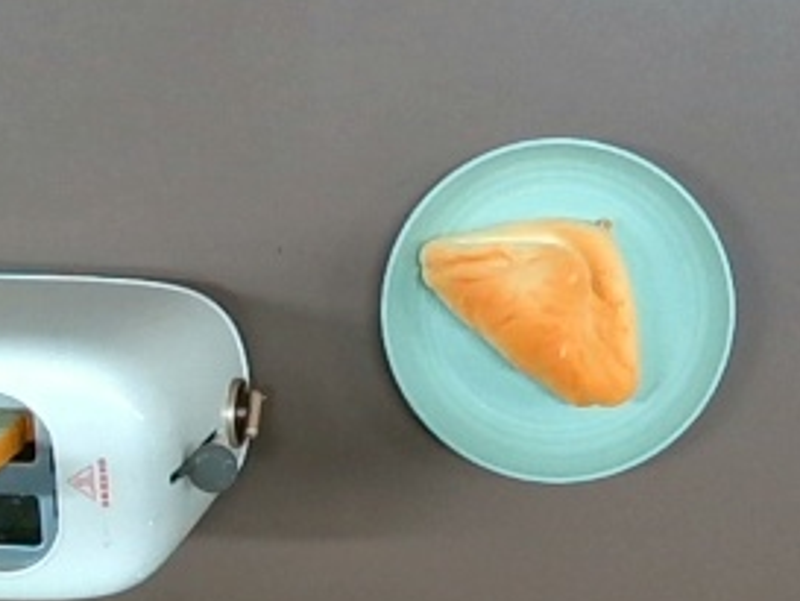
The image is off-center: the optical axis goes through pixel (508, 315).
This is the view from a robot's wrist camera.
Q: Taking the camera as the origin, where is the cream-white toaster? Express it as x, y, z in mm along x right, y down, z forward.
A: [-184, 20, 530]
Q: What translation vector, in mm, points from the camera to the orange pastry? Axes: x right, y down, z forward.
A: [24, -4, 614]
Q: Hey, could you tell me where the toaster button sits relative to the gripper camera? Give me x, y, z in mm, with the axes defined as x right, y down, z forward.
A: [-143, 73, 542]
